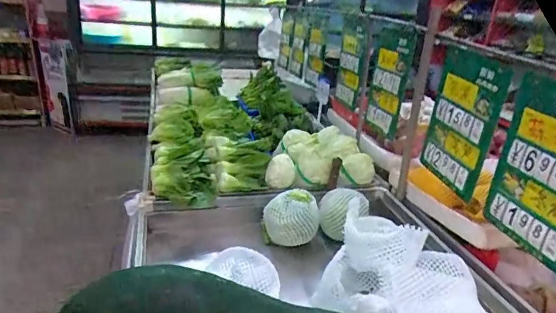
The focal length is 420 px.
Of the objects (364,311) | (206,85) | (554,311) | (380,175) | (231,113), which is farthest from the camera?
(206,85)

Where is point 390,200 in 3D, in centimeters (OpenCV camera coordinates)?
(38.2, 14.8, 140.9)

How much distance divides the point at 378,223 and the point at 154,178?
26.24 inches

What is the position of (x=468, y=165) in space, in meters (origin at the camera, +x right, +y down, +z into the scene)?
(0.496, 0.023, 1.085)

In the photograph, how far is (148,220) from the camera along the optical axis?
1205 millimetres

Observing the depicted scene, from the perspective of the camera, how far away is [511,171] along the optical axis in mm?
938

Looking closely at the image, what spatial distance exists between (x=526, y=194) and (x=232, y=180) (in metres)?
0.808

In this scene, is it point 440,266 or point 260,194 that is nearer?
point 440,266

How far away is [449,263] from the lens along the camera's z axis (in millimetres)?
944

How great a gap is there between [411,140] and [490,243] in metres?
0.429

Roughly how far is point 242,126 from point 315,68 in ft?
2.814

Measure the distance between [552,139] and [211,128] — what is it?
117.7cm

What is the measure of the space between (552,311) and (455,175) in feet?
1.410

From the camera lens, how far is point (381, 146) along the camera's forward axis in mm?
1597

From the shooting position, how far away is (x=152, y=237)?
1.229 m

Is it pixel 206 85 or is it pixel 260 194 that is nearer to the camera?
pixel 260 194

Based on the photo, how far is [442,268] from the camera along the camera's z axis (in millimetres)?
919

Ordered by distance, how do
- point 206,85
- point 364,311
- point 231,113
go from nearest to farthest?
point 364,311, point 231,113, point 206,85

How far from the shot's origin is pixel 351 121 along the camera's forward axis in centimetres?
187.6

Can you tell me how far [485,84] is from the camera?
102.4 centimetres

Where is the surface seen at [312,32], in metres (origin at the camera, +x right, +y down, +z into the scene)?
(0.212, -0.757, 2.541)

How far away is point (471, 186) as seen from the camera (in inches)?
42.64

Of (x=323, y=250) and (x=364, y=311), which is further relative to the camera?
(x=323, y=250)
